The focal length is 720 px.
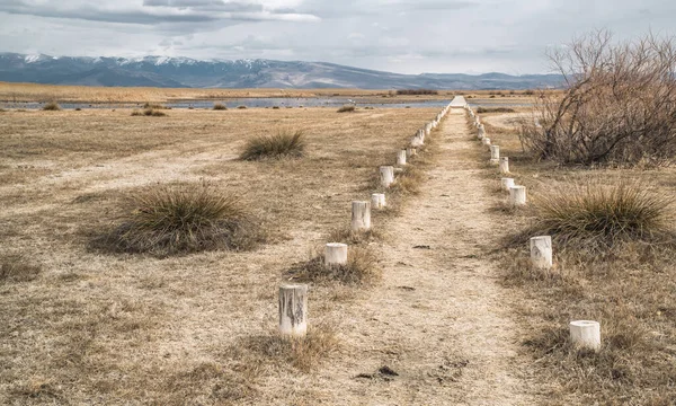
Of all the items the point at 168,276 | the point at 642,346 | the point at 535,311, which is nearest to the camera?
the point at 642,346

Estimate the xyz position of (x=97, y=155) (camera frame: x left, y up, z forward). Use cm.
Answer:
(678, 135, 2017)

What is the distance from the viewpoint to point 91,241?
905 cm

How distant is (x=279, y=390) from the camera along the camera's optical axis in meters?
4.71

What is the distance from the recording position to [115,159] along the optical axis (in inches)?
758

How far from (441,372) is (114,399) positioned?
2.21 m

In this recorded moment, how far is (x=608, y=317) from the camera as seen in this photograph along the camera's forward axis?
5902 millimetres

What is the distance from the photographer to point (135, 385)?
4.78 metres

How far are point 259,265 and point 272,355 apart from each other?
2817 millimetres

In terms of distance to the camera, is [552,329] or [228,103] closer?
[552,329]

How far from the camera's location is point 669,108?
52.5 feet

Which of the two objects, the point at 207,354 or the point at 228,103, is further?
the point at 228,103

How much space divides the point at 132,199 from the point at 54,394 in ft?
19.0

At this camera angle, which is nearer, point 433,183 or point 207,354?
point 207,354

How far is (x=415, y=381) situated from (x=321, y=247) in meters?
3.99

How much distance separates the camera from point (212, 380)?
4.84 m

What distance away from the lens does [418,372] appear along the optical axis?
5.05 metres

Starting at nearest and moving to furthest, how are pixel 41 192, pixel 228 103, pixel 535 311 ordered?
pixel 535 311 < pixel 41 192 < pixel 228 103

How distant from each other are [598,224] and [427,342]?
363 cm

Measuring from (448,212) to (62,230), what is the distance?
5784mm

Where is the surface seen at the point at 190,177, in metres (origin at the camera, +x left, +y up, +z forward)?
(3.25, 0.56, 15.82)

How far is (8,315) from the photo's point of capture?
6.24m

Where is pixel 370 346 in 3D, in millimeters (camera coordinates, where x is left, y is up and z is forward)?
(-249, -1116, 5559)
